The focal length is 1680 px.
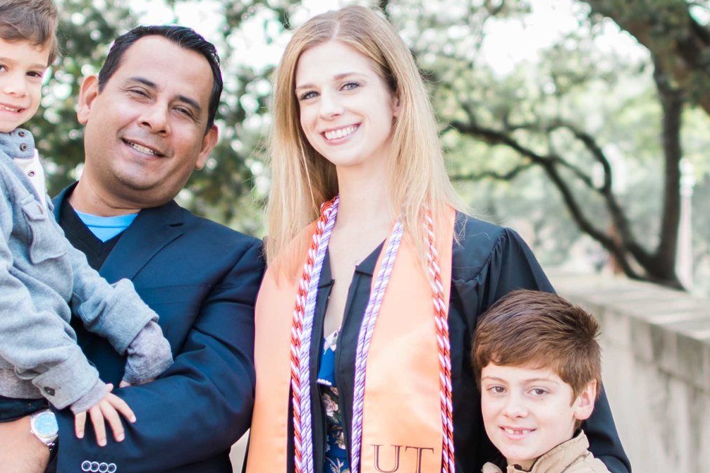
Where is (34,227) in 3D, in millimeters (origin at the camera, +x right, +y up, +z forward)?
(-558, 17, 2920)

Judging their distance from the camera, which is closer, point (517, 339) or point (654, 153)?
point (517, 339)

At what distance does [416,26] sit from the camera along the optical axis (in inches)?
791

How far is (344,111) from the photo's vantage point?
9.87ft

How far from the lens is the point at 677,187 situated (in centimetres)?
2129

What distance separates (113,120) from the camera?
10.1 feet

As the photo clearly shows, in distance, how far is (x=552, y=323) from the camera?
9.06ft

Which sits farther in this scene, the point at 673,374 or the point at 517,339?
the point at 673,374

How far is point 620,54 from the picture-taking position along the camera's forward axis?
23080mm

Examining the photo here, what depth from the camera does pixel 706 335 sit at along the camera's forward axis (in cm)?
791

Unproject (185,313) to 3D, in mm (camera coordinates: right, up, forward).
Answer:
(-302, -137, 3000)

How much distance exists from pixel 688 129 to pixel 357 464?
32.5 m

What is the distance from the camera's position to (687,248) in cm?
4418

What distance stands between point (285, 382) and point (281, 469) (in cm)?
15

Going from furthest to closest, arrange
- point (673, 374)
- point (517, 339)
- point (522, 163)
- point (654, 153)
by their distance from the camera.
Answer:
1. point (654, 153)
2. point (522, 163)
3. point (673, 374)
4. point (517, 339)

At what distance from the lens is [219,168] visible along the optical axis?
14.9 meters

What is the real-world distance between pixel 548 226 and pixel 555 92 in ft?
142

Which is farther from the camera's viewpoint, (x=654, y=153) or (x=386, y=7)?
(x=654, y=153)

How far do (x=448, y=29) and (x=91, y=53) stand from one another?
7.89 metres

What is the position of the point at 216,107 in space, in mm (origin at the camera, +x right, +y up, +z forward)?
(-269, 248, 3270)

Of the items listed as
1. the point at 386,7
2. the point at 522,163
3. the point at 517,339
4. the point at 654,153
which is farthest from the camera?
the point at 654,153

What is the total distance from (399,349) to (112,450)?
1.69ft

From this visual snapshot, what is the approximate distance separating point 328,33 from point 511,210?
197 feet
